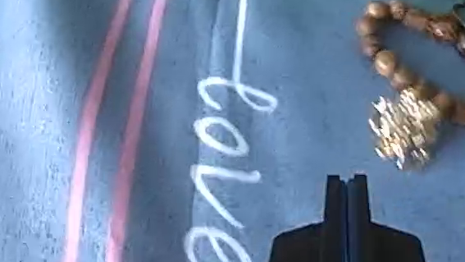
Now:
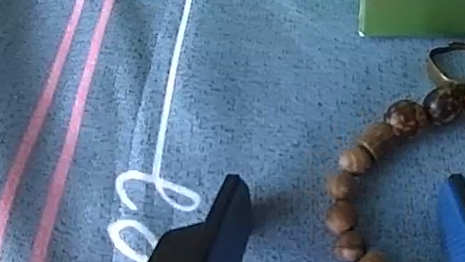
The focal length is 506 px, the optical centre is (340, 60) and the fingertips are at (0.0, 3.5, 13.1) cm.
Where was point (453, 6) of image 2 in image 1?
out of view
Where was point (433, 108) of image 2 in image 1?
[457, 47]
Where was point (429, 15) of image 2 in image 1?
out of view
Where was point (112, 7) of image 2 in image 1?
out of view
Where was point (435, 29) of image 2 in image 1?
out of view
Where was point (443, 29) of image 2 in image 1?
out of view
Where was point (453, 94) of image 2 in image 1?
out of view
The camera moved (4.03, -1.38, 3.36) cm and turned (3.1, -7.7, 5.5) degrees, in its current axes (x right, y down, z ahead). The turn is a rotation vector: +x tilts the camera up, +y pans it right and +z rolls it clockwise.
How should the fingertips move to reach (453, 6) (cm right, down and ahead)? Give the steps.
Match in image 1: out of view, so can't triangulate
Estimated depth ≈ 14.6 cm
Right of the camera = (x - centre x) * depth / focal length = (453 - 340) * 14.6 / 506 = 3.3 cm
Down from the camera = (y - centre y) * depth / focal length = (6 - 60) * 14.6 / 506 = -1.6 cm
Offset = (right, down, depth) - fingertips = (3.3, -1.6, 14.6) - (0.0, 3.5, 13.1) = (3.3, -5.1, 1.5) cm
Between the fingers? no
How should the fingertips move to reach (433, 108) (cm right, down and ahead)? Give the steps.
Match in image 1: (457, 47)
Lens distortion: small
With the camera's turn undone = (457, 47) rotated by (-3.1, 7.7, -5.5) degrees = (531, 59)
Parallax in x = 531 - 433 = 98 px
Pixels from centre = 531 - 340 = 191 px
Depth = (focal length * move right - pixels from centre * move ahead) / parallax = (506 * 4.03 - 191 * 3.36) / 98 = (2039.18 - 641.76) / 98 = 1397.42 / 98 = 14.3 cm
Right of the camera = (x - centre x) * depth / focal length = (433 - 340) * 14.3 / 506 = 2.6 cm
Down from the camera = (y - centre y) * depth / focal length = (108 - 60) * 14.3 / 506 = 1.4 cm
Offset = (right, down, depth) - fingertips = (2.6, 1.4, 14.3) - (0.0, 3.5, 13.1) = (2.6, -2.1, 1.2) cm
Between the fingers? no
